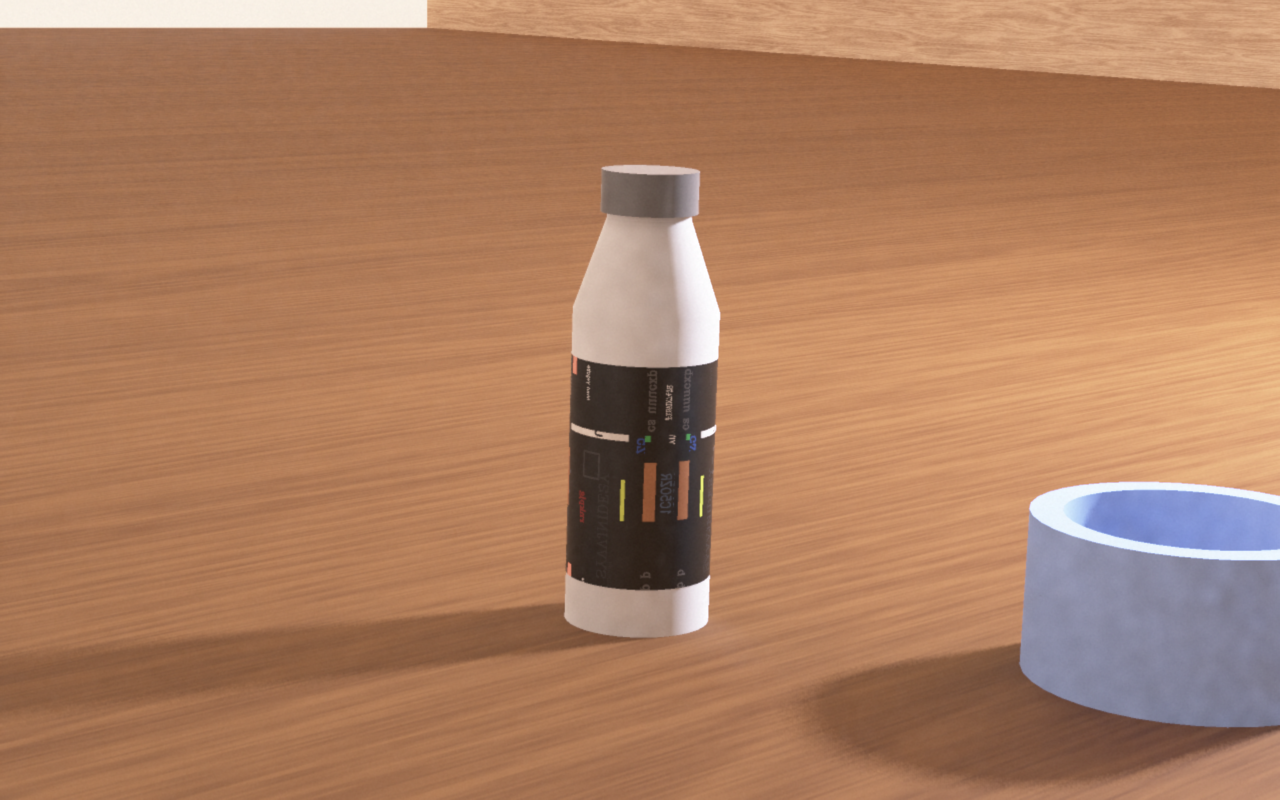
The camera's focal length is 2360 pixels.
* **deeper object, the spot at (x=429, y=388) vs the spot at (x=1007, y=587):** The spot at (x=429, y=388)
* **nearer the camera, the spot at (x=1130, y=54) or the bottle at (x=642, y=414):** The bottle at (x=642, y=414)
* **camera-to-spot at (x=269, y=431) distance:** 100.8 cm
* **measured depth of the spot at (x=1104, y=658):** 66.5 cm
